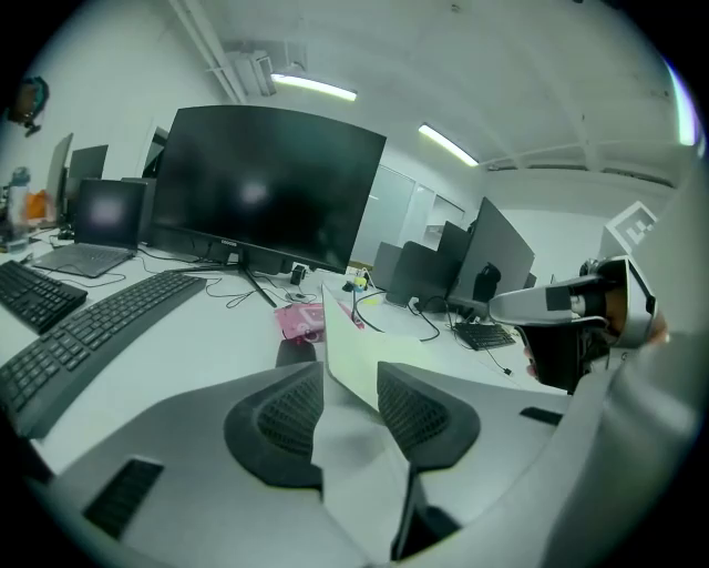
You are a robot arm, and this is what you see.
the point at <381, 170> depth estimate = 286.0 cm.
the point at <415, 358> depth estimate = 31.0 cm.
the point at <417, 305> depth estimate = 63.5 cm.
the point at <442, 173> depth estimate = 312.8 cm.
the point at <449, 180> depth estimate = 320.1 cm.
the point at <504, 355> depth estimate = 45.7 cm.
